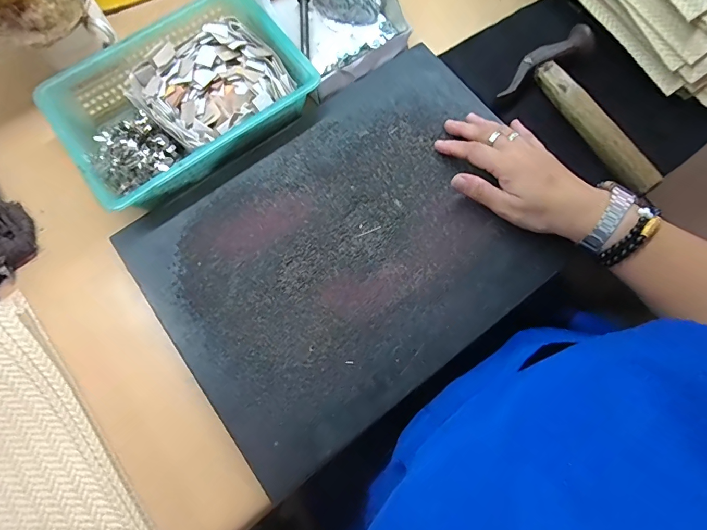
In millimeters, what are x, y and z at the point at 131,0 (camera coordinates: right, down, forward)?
(-284, -338, 501)

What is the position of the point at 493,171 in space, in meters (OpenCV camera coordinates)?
(0.134, -0.089, 0.375)

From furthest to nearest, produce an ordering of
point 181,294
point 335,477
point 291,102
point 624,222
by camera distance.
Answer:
point 335,477
point 291,102
point 181,294
point 624,222

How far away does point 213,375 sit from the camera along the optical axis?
0.356 meters

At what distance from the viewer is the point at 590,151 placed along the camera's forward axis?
0.426 metres

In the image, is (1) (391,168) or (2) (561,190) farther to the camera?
(1) (391,168)

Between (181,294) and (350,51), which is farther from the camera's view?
(350,51)

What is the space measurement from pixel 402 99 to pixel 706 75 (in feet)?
1.045

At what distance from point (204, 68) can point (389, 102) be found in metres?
0.203

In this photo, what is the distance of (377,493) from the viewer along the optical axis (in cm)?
35.8

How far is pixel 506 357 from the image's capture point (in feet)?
1.148

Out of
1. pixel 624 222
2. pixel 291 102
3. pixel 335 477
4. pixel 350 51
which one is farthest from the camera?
pixel 335 477

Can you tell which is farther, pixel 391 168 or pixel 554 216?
pixel 391 168

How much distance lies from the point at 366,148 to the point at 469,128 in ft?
0.350

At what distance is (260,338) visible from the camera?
1.200 feet

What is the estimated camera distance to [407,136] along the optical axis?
42.1 cm

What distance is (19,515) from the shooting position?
0.328 metres

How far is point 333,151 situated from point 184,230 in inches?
6.81

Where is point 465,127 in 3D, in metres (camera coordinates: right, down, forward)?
(0.115, -0.141, 0.403)

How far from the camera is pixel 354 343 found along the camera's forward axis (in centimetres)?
36.3

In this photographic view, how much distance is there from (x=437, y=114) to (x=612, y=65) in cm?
20.9

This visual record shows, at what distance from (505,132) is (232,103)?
28.5cm

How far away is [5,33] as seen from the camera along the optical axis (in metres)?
0.398
